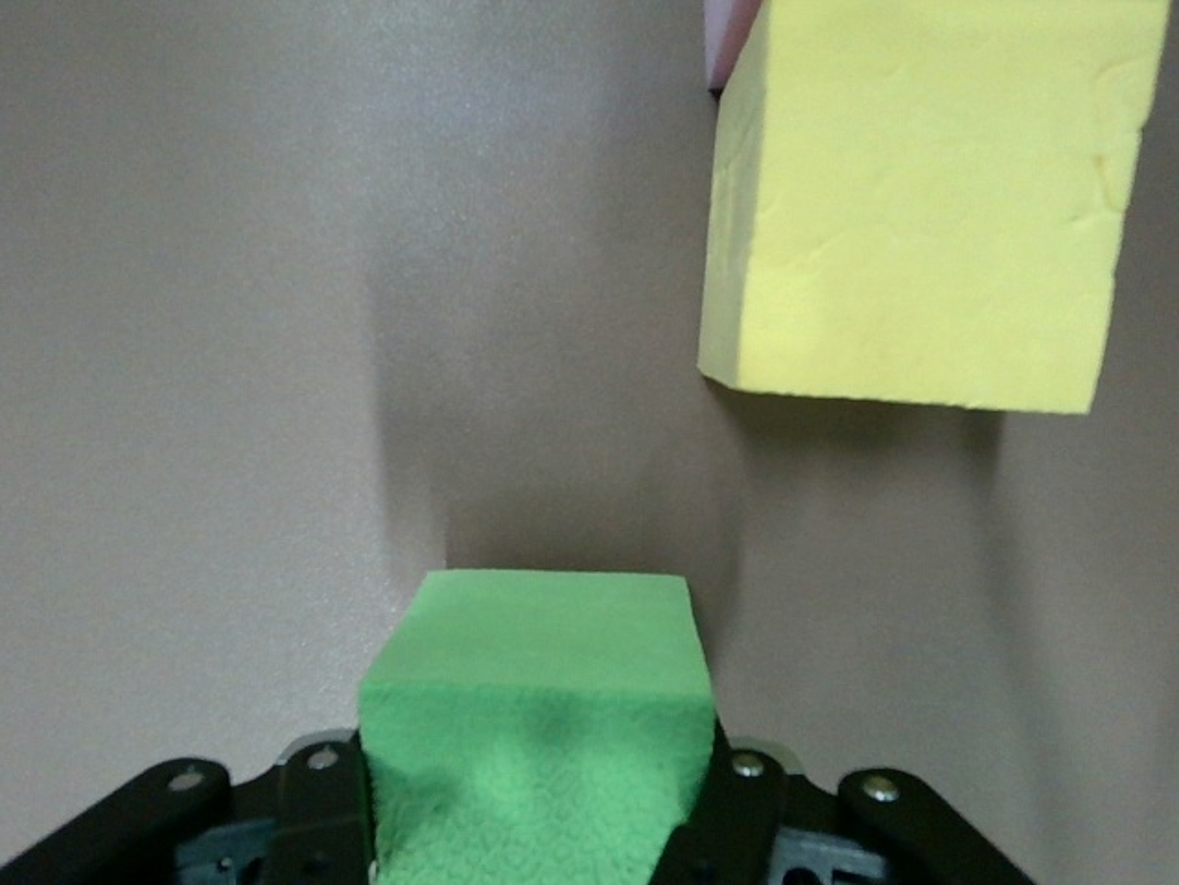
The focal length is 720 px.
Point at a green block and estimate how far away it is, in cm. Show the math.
Location: (538, 714)
Endpoints: (361, 727), (712, 727)
Span in the image = 712 - 361 = 351 px
Physical span ≈ 5.5 cm
Depth = focal length × physical span / span in the image = 720 × 5.5 / 351 = 11.3 cm
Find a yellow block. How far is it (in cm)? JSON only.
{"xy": [923, 174], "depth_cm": 10.9}
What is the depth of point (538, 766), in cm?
11.3
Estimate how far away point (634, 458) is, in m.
0.17
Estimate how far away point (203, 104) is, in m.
0.16
